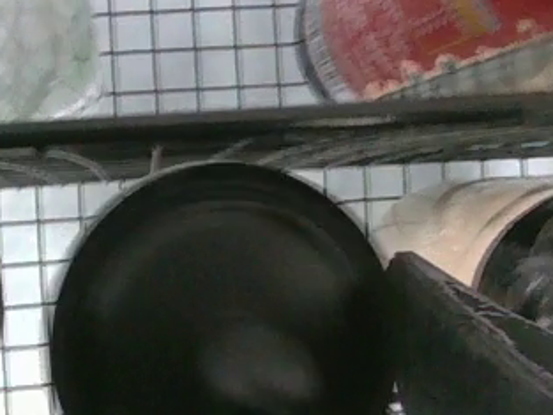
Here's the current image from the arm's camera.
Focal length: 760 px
point column 322, row 324 distance to camera: 126 mm
farther item, point column 202, row 78 vs point column 386, row 331: point column 202, row 78
point column 324, row 325 distance to camera: 126 mm
